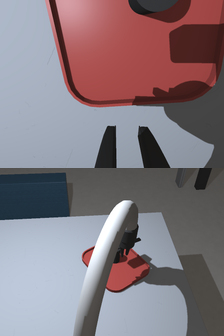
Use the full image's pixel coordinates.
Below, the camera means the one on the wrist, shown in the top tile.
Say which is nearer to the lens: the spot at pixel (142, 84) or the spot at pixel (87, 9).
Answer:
The spot at pixel (87, 9) is nearer the lens.
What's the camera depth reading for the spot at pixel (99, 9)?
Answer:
Somewhere near 0.195 metres.
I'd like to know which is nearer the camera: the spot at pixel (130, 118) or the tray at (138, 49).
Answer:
Closer: the tray at (138, 49)
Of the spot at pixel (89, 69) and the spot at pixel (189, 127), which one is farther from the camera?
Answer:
The spot at pixel (189, 127) is farther.
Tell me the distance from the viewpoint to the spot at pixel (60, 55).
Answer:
The camera is 0.208 metres from the spot at pixel (60, 55).
